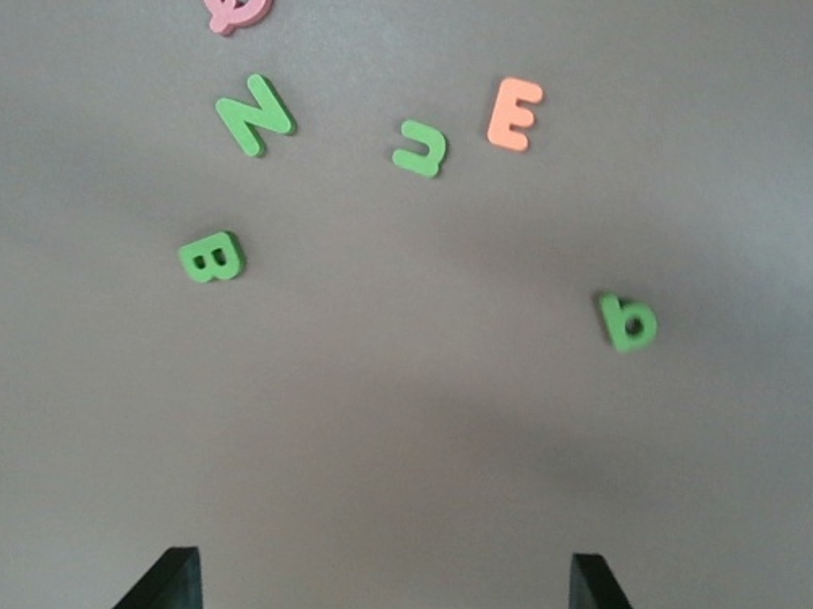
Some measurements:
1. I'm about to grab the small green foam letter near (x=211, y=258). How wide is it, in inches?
0.9in
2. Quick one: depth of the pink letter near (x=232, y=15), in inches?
12.1in
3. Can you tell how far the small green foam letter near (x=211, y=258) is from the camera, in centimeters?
35.0cm
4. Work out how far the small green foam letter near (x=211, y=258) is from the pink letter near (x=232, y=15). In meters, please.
0.124m
